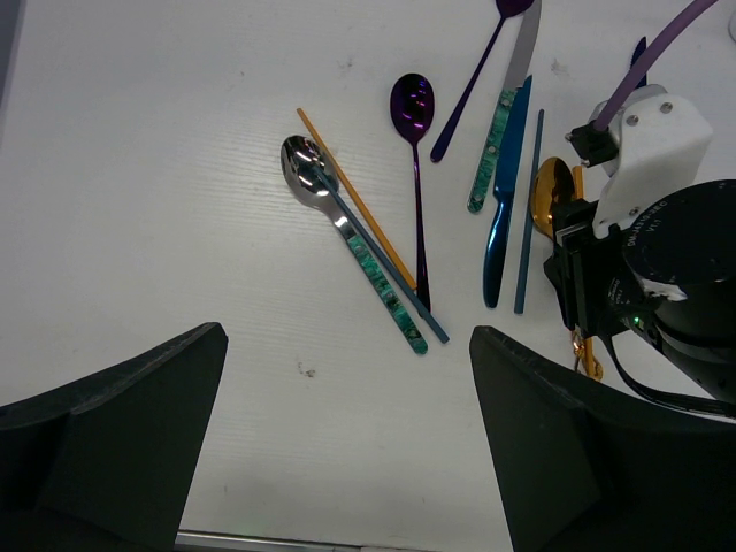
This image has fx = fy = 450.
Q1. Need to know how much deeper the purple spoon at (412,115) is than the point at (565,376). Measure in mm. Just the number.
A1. 281

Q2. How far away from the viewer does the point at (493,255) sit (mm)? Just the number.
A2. 390

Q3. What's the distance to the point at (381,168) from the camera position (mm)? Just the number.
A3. 392

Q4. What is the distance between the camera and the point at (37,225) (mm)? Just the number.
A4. 372

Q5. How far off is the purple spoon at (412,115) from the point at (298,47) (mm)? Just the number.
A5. 121

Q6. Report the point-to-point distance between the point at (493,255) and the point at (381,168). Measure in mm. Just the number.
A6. 124

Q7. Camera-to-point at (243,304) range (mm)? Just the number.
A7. 377

